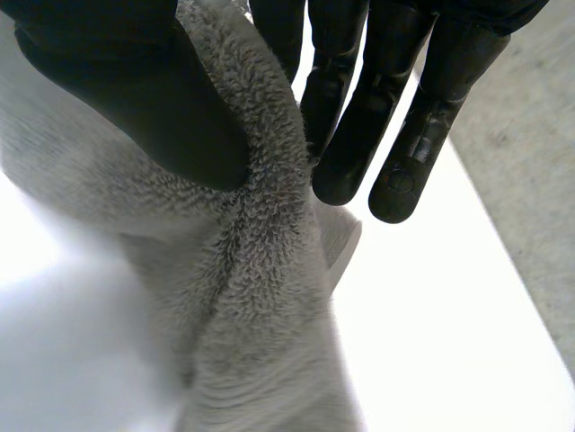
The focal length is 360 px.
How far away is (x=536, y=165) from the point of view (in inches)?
22.16

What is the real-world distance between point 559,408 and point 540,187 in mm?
330

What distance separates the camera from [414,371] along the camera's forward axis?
36.3cm

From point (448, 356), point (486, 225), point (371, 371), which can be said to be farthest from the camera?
point (486, 225)

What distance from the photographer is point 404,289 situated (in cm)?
40.3

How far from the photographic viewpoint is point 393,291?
0.388 m

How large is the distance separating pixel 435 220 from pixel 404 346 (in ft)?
0.671

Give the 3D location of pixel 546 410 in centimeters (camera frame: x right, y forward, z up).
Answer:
(36.6, 49.0, -27.6)

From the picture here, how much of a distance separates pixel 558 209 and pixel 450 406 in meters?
0.377

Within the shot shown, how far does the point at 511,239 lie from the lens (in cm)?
61.0

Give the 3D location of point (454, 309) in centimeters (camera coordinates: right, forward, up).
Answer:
(21.6, 44.7, -12.2)

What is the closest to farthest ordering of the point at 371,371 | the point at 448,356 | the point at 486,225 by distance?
the point at 371,371 → the point at 448,356 → the point at 486,225

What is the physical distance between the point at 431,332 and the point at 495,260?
25.2 centimetres

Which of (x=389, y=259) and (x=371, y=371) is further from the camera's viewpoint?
(x=389, y=259)

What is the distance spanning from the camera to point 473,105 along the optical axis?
2.019 feet

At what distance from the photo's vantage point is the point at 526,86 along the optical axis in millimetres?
554

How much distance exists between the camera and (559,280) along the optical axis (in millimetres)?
569

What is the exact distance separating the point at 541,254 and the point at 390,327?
15.19 inches

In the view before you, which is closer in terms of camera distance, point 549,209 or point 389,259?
point 389,259

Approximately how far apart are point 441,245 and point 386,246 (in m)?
0.123

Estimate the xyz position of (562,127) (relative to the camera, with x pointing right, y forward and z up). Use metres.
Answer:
(0.421, 0.530, 0.130)

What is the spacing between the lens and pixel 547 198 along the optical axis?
0.561 m

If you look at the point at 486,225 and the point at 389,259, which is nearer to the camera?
the point at 389,259
